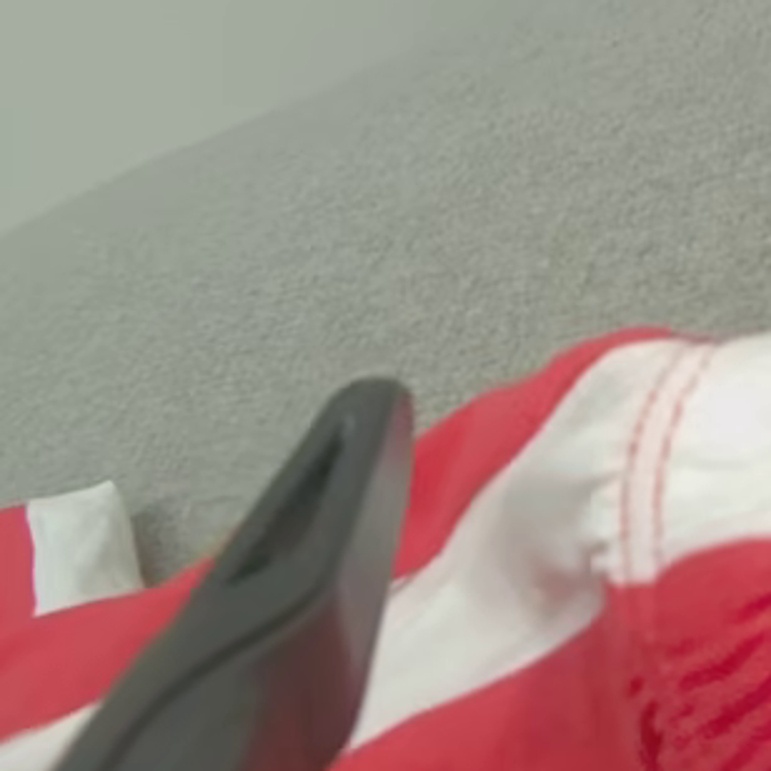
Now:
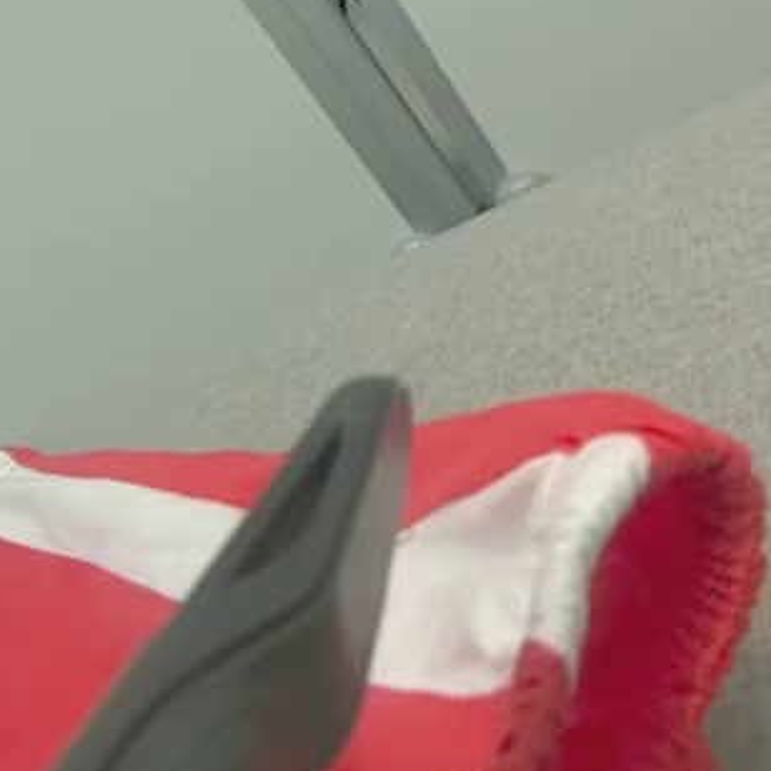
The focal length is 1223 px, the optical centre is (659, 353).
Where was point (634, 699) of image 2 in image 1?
moved
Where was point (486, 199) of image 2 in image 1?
out of view
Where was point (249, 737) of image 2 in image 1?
on the gripper
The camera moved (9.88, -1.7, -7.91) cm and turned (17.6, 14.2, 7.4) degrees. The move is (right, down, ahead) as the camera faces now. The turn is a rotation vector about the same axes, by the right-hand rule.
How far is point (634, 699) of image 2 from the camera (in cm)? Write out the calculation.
Same point in image 1: it moved, so can't triangulate
Estimated depth ~ 14.1 cm
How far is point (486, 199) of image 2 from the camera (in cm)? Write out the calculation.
Same point in image 1: out of view, so can't triangulate
Estimated depth ~ 69.9 cm
